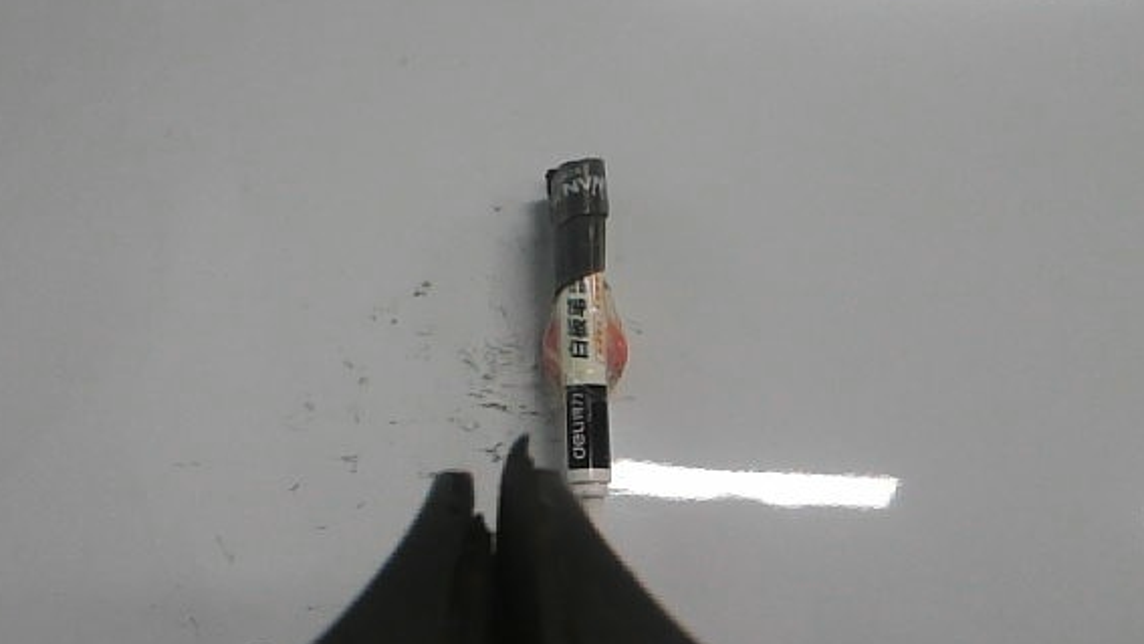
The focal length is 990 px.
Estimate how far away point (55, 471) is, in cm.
34.7
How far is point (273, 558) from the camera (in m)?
0.340
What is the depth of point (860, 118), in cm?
37.7
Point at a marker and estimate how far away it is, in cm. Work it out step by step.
Location: (586, 346)
Opposite edges: (545, 338), (624, 338)
Size in the image = 624 − 545 = 79 px
Actual size ≈ 2.7 cm
Depth = focal length × actual size ÷ size in the image = 990 × 2.7 ÷ 79 = 33.8 cm
